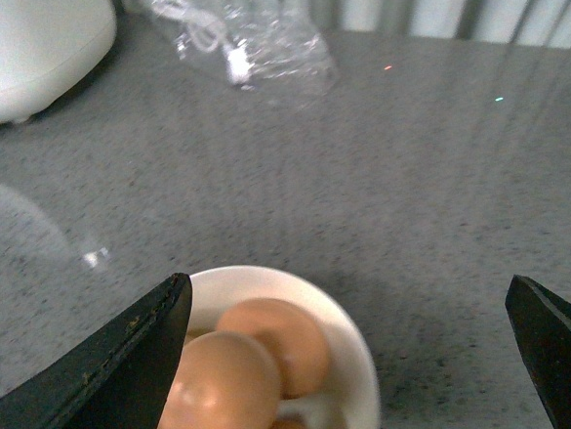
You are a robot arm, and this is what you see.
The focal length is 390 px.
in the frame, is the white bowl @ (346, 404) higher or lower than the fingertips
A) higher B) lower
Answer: B
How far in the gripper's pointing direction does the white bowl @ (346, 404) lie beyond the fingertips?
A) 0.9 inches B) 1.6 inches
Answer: A
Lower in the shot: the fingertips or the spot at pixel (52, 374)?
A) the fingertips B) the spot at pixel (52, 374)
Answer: B
